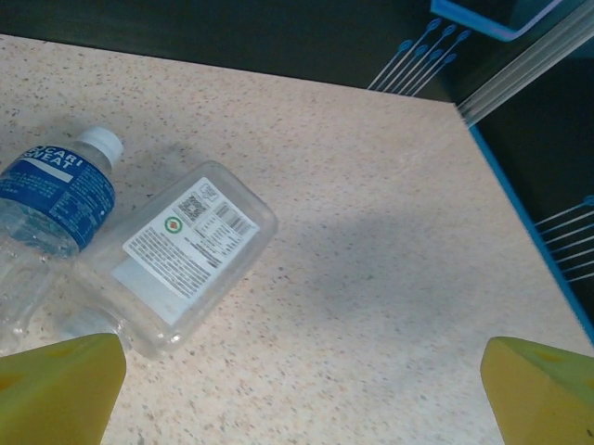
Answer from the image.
* **real distance the surface at (389,75) to the blue-label bottle at (51,199):** 0.494 metres
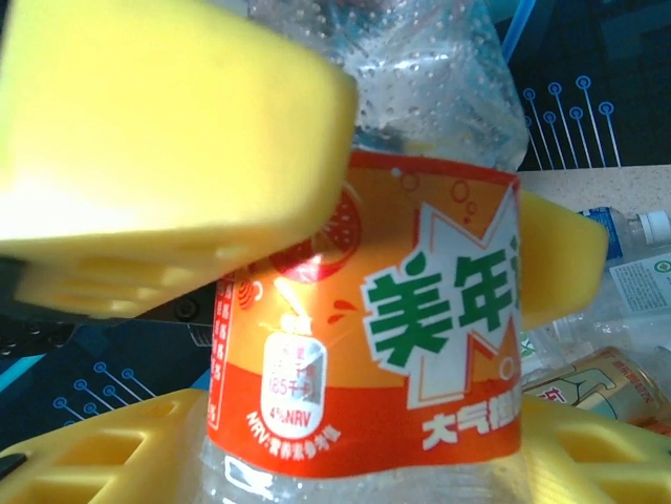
* **real distance the surface at (327,302) to the label at (398,347):** 0.011 metres
